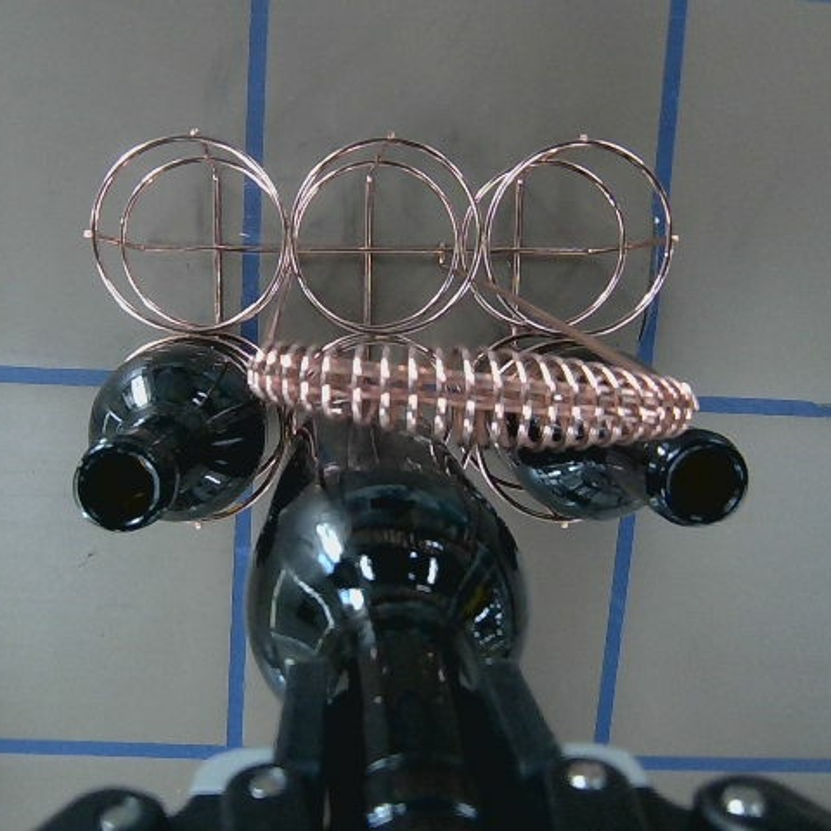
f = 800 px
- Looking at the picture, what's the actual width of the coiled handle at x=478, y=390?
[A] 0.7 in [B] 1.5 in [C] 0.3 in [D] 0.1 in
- [A]
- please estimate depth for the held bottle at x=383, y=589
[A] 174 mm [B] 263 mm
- [A]
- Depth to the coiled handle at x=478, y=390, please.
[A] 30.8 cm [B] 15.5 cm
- [B]
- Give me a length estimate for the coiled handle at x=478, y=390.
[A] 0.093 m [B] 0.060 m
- [A]
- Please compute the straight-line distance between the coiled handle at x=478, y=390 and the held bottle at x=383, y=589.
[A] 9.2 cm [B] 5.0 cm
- [B]
